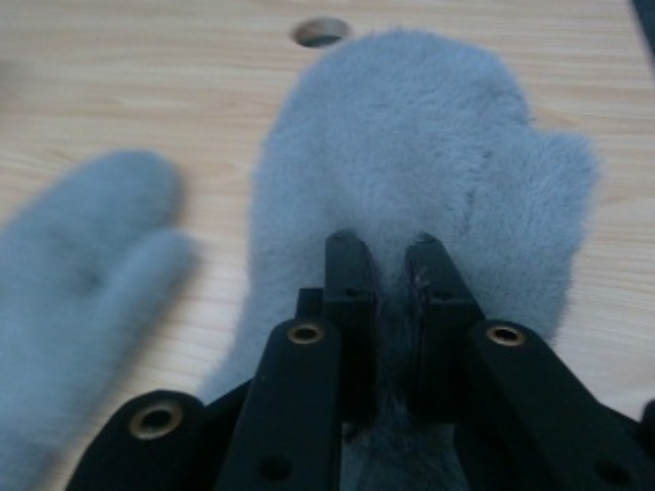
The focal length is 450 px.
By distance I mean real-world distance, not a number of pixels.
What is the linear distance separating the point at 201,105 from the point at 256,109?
44 mm

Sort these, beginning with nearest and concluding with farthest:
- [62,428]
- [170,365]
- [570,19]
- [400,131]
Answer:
[400,131], [62,428], [170,365], [570,19]

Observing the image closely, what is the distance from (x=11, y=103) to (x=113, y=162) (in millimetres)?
171

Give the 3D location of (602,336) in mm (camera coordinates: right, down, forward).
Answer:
(127, 42, 202)

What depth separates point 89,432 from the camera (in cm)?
19.6

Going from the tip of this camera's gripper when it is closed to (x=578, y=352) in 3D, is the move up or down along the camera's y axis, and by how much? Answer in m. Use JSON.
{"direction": "down", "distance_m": 0.040}

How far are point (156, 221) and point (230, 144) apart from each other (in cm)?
8.7

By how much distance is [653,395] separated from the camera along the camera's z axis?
185 millimetres

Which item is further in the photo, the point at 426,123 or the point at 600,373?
the point at 600,373

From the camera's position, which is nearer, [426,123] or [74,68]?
[426,123]

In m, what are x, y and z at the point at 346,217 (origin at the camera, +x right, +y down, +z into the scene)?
(0.005, -0.007, 0.109)

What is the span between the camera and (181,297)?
23.5 cm

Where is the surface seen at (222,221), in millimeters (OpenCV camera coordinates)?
(-62, -14, 263)

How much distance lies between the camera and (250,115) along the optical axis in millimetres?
320

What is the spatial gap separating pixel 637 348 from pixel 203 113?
0.988 feet

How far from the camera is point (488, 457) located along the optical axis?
0.062 metres

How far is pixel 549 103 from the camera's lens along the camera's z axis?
0.979ft

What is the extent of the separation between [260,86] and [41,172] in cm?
16.5

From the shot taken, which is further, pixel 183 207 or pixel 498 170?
pixel 183 207

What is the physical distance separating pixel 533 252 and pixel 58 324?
7.98 inches

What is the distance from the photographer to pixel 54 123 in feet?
1.102

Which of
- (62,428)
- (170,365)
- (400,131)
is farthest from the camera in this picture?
(170,365)

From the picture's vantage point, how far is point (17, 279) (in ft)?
0.687

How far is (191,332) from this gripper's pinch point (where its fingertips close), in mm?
140

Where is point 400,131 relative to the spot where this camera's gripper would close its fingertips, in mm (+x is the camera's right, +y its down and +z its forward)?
(8, -38, 4)

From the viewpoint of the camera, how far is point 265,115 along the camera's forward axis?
0.319 metres

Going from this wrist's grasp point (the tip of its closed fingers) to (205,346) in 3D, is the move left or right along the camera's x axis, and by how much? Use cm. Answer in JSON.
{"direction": "left", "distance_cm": 7.0}
